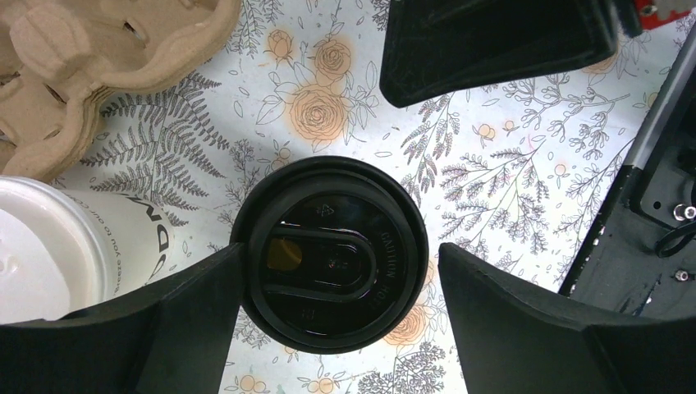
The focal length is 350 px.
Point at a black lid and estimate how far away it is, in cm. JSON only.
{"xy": [329, 226], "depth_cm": 14.3}
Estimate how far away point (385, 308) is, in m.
0.147
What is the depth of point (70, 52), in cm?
19.2
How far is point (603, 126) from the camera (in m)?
0.277
